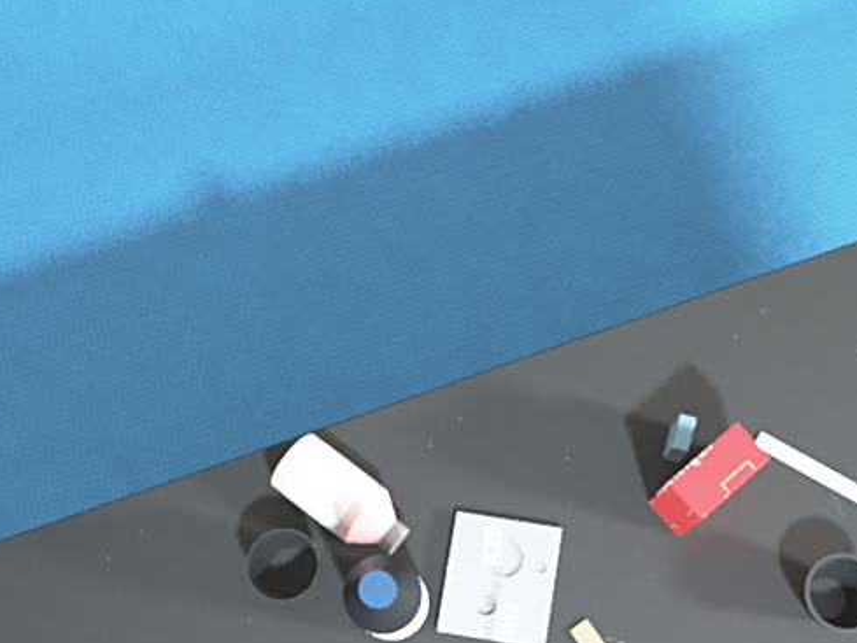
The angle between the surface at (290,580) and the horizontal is 0°.
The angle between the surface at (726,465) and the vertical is 90°.
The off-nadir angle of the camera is 19°.
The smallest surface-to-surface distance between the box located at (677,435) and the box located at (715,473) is 1cm.
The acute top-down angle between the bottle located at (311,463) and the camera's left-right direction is 38°.
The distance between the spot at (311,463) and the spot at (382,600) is 19cm.
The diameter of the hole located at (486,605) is 2cm.
